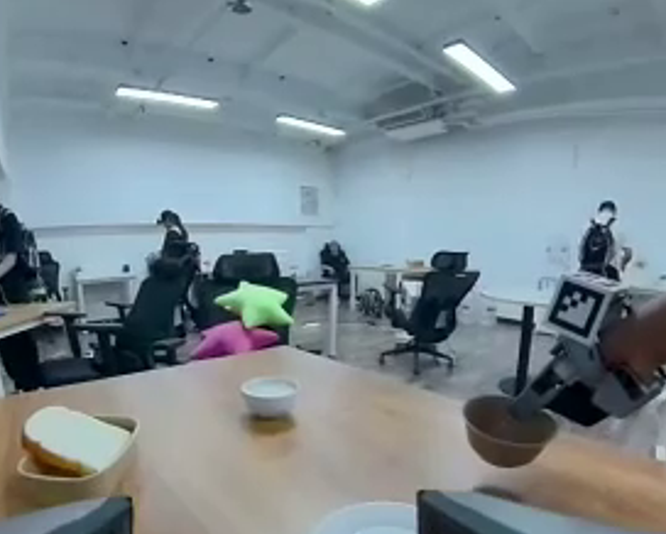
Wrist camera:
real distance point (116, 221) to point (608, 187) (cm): 690.5
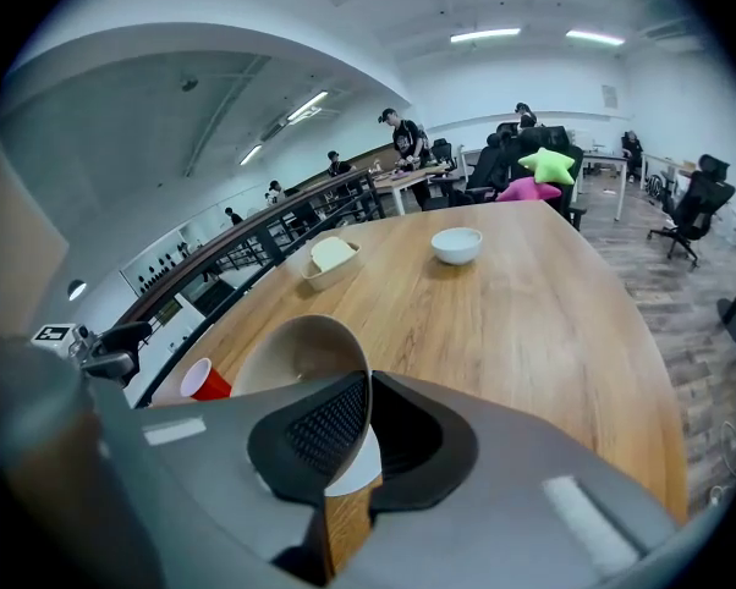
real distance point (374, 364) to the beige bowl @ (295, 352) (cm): 14.1
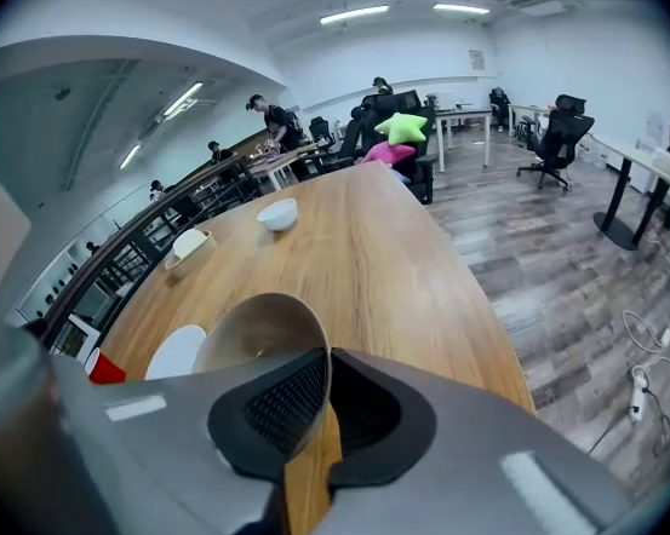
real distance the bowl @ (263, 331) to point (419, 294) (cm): 16.2
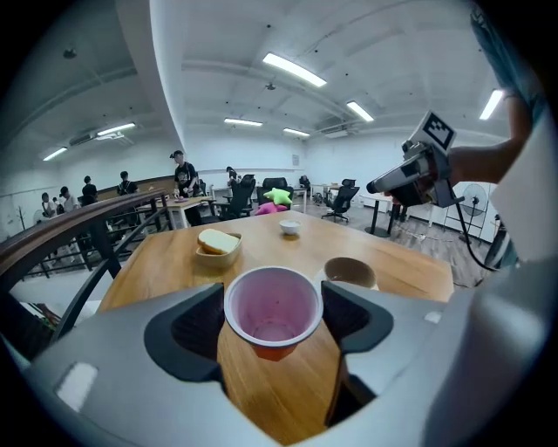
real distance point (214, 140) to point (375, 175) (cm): 646.9
